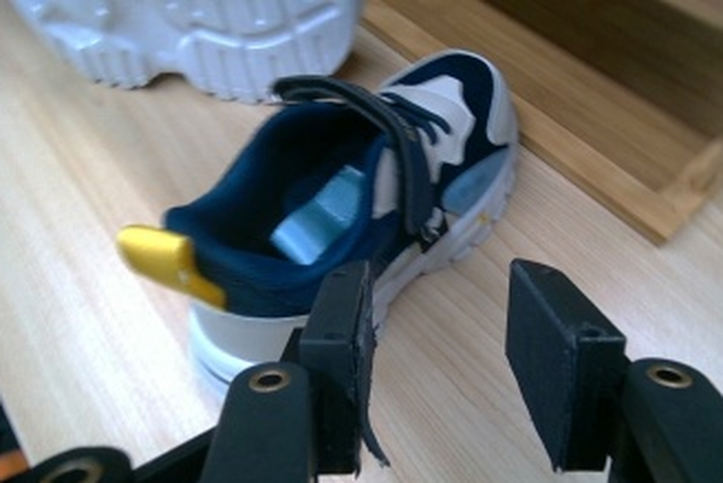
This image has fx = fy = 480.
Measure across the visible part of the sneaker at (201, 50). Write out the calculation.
Physical span ≈ 19.9 cm
Endpoints: (54, 50), (349, 50)
Apparent span = 349 − 54 = 295 px
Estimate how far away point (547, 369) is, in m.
0.081
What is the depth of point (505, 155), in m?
0.252
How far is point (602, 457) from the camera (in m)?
0.077
